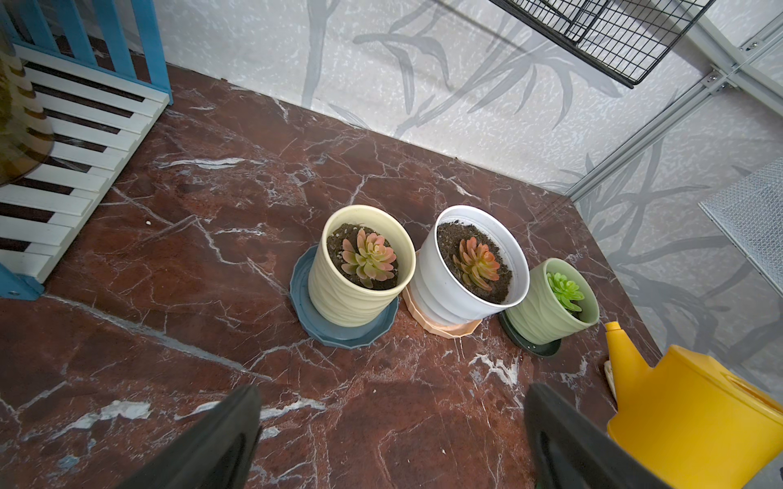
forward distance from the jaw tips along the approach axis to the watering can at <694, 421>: 9.7 centimetres
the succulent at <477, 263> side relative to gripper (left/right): Right
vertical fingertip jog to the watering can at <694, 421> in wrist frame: 17.0 centimetres down
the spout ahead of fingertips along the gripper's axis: 16.9 centimetres
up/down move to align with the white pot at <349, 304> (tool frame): 8.7 centimetres down
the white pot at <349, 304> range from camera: 27.3 centimetres
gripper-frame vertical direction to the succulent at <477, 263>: Down
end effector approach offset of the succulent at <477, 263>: 22.7 centimetres
